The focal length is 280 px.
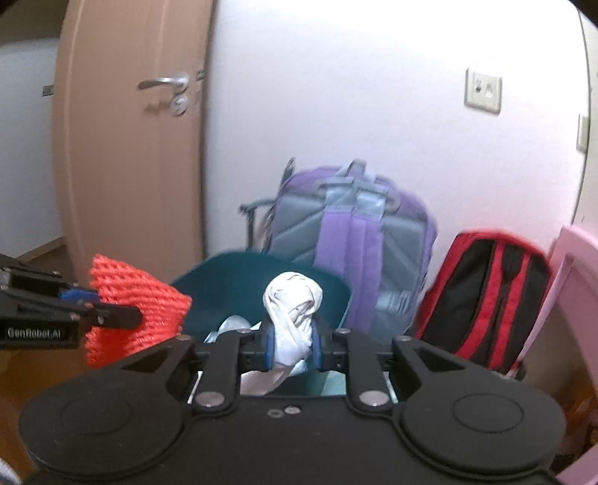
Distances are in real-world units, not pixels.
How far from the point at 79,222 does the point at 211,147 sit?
0.690 metres

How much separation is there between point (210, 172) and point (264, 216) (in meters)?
0.237

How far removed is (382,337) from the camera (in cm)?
54.6

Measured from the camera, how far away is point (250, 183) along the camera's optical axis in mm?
763

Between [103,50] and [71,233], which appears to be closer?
[103,50]

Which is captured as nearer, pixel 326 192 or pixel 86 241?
pixel 326 192

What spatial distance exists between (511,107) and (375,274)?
1.584 feet

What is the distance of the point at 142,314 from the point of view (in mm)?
190

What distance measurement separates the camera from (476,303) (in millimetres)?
497

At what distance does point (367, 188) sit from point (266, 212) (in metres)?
0.371

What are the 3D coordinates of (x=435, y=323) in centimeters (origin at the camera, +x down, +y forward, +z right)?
(15.4, 54.1, 30.8)

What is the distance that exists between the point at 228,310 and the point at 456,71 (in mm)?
685

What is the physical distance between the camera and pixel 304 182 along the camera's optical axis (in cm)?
50.2

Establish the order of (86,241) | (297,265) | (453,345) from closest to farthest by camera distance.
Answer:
(297,265) → (453,345) → (86,241)

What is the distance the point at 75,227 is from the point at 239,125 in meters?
0.853

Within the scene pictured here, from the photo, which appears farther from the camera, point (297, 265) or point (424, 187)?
point (424, 187)

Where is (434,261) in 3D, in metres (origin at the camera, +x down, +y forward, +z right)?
(0.020, 0.603, 0.331)

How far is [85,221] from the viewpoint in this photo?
0.897 meters

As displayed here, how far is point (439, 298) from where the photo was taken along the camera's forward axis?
0.539 meters

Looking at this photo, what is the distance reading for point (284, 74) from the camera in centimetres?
60.3

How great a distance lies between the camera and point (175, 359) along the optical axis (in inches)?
2.91

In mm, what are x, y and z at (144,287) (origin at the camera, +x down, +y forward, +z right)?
(26, 193, -116)

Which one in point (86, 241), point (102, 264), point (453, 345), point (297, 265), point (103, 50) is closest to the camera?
point (102, 264)
